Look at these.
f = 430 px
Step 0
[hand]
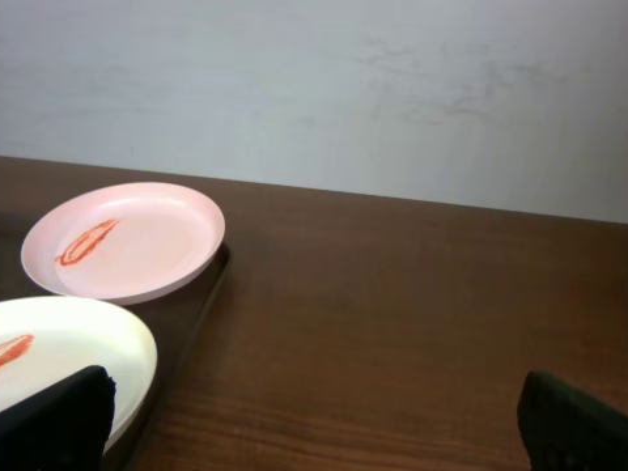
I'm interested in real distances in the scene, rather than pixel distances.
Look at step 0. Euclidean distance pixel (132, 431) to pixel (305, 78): 45.2 centimeters.
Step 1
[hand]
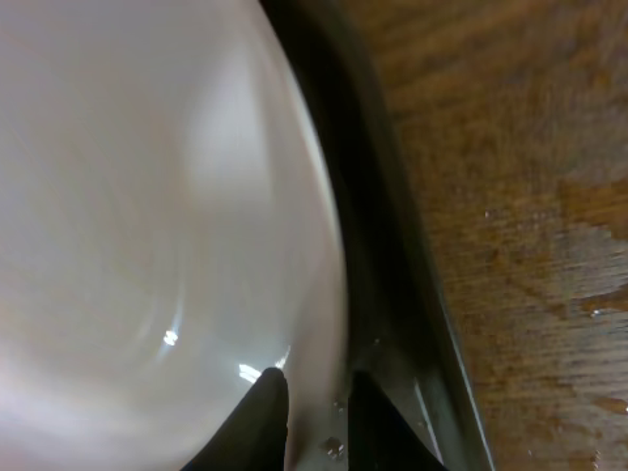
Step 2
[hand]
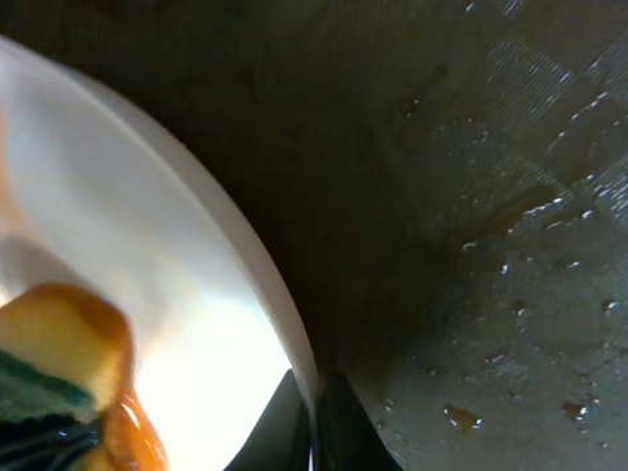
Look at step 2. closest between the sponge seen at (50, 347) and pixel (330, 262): Pixel (330, 262).
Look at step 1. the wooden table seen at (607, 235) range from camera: 8.1 centimeters.
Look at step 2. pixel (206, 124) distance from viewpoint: 9.6 centimeters.
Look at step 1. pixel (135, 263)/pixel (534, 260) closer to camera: Pixel (534, 260).
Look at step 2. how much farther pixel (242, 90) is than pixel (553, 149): 2.0 centimeters.
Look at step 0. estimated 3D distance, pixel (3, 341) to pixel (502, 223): 55.9 centimeters.
